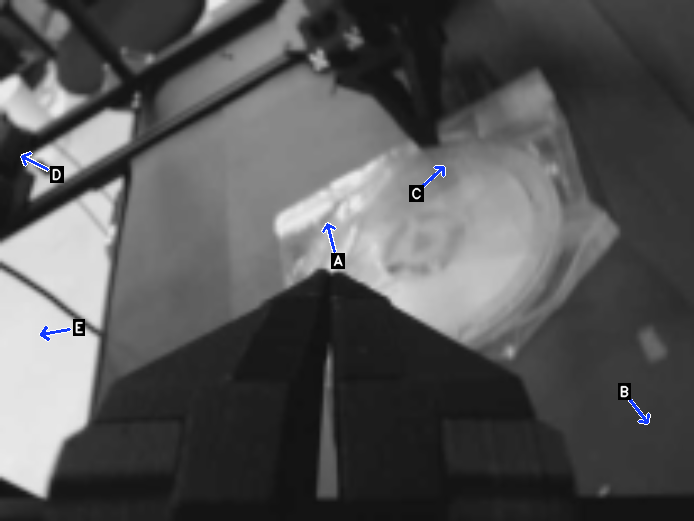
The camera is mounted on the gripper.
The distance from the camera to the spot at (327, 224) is 0.531 metres.
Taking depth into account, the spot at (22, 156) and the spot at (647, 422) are 0.766 metres apart.
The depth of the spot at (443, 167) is 0.506 metres.
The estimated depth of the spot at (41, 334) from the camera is 0.636 metres.
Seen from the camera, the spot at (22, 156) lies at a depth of 0.850 metres.
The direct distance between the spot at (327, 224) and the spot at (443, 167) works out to 0.095 metres.
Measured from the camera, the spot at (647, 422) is 0.330 metres away.
